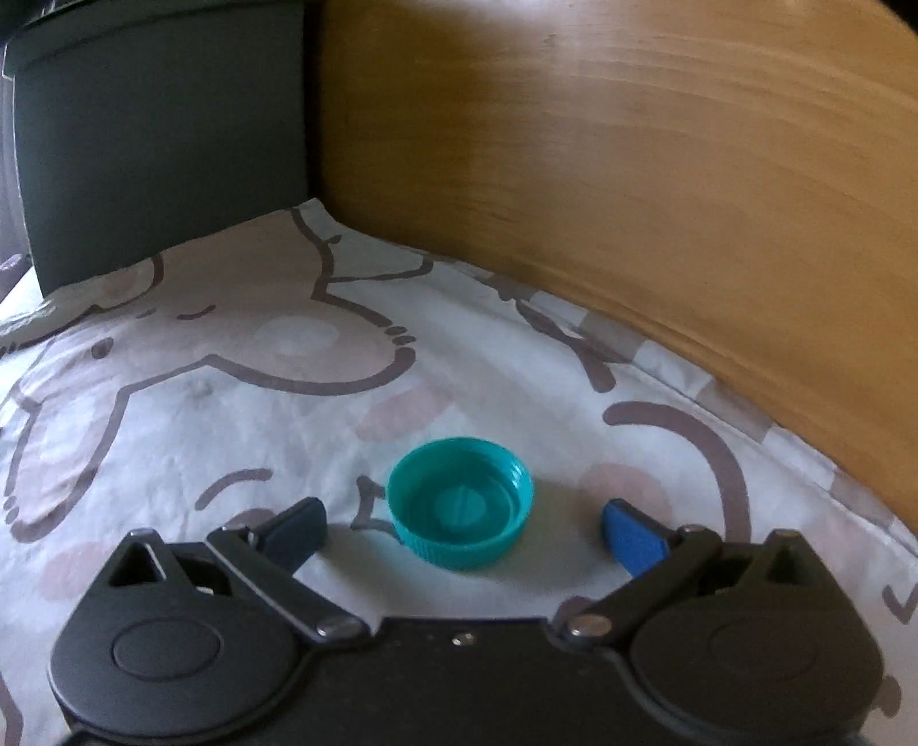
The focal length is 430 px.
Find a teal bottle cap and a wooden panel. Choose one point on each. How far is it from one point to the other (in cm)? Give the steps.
Teal bottle cap: pixel (461, 502), depth ≈ 15.4 cm
Wooden panel: pixel (631, 190), depth ≈ 18.7 cm
Difference across the image ≈ 16.7 cm
Depth difference = 18.7 - 15.4 = 3.3 cm
Distance = √(difference across the image² + depth difference²) = √(16.7² + 3.3²) = 17.0 cm
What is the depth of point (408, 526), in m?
0.14
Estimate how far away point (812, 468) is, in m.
0.14
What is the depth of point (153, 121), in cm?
27.5
